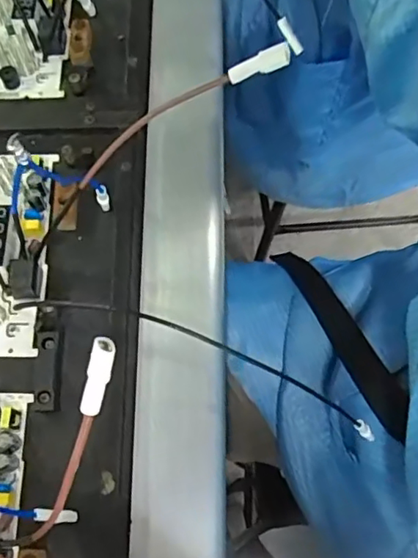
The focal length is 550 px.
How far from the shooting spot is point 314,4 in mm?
660

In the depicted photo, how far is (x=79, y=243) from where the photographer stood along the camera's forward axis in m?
0.336

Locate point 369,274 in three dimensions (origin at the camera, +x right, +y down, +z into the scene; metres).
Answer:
(0.140, -0.002, 0.503)

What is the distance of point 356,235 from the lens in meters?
1.130

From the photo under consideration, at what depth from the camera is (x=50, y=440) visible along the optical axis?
293 mm

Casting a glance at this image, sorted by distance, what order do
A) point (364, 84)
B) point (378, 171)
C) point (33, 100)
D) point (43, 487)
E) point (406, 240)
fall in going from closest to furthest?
point (43, 487), point (33, 100), point (364, 84), point (378, 171), point (406, 240)

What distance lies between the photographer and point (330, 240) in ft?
3.733

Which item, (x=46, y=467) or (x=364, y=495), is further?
(x=364, y=495)

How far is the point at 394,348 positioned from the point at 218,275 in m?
0.158

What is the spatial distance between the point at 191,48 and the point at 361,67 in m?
0.299

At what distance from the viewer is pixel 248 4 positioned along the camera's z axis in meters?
0.657

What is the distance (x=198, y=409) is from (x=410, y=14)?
22.4 centimetres

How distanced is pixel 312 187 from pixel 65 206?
55.3cm

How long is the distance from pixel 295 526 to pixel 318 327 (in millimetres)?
171

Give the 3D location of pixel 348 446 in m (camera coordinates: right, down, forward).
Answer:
(0.103, 0.124, 0.409)

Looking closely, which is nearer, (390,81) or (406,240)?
(390,81)

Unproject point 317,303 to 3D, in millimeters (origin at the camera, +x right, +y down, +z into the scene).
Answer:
(95, 23, 504)

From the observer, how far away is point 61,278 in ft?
1.071

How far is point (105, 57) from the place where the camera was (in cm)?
39.1

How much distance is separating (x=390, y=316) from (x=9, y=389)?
0.925 ft

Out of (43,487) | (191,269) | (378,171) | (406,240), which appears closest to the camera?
(43,487)

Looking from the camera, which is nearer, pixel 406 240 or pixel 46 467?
pixel 46 467

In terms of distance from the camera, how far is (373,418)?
39.3cm
